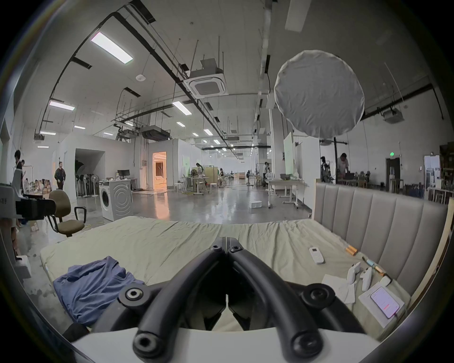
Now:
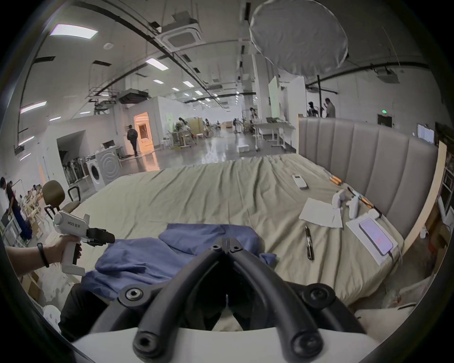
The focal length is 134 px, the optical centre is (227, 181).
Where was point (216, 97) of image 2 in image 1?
[232, 148]
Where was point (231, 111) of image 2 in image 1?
[245, 163]
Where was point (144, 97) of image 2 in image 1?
[165, 137]
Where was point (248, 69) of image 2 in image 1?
[264, 123]
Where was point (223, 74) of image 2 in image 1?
[241, 126]
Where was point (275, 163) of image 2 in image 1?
[291, 232]
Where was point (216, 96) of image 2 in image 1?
[232, 147]
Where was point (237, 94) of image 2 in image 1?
[252, 146]
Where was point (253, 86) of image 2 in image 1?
[268, 139]
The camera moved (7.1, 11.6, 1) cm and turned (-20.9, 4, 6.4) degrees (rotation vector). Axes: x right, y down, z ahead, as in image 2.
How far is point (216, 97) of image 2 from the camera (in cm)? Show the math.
In image 1: (232, 148)
Lens distortion: too large to triangulate
Estimated depth ≈ 682.7 cm
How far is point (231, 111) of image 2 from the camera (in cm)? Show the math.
In image 1: (245, 163)
Lens distortion: too large to triangulate
Estimated depth ≈ 720.8 cm
